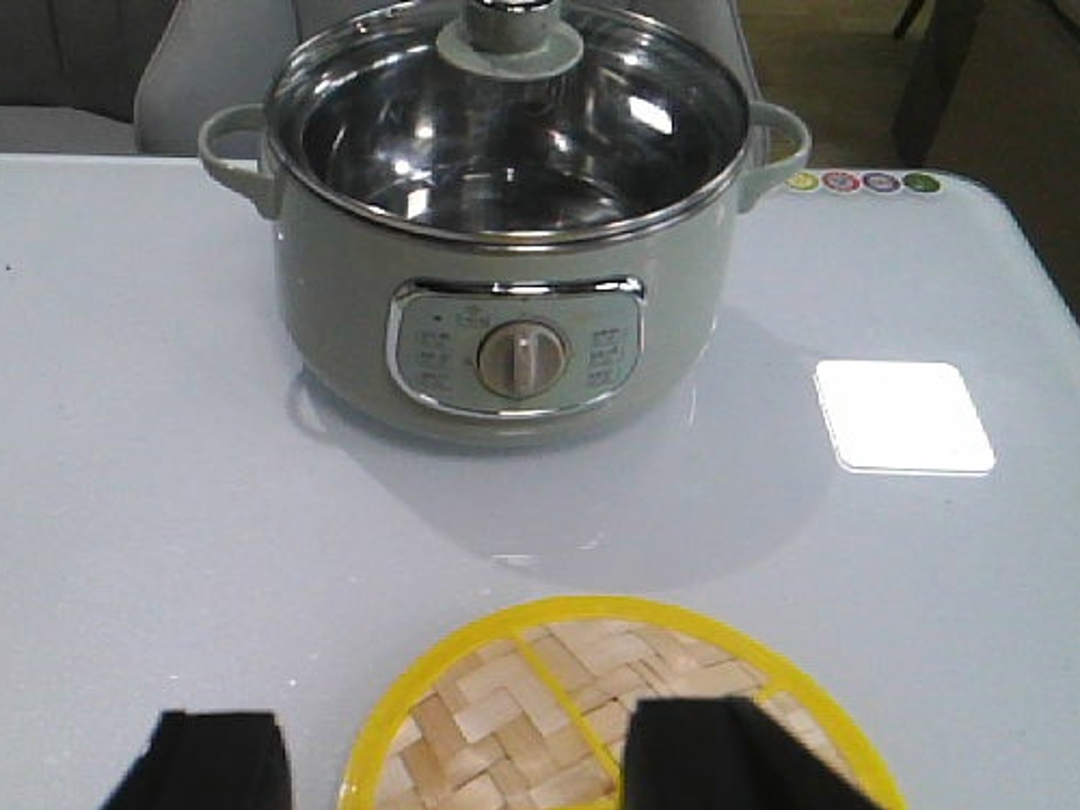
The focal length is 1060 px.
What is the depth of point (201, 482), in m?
0.552
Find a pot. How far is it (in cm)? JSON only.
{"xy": [489, 307], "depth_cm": 47.1}
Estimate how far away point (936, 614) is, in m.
0.502
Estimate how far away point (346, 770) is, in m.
0.427
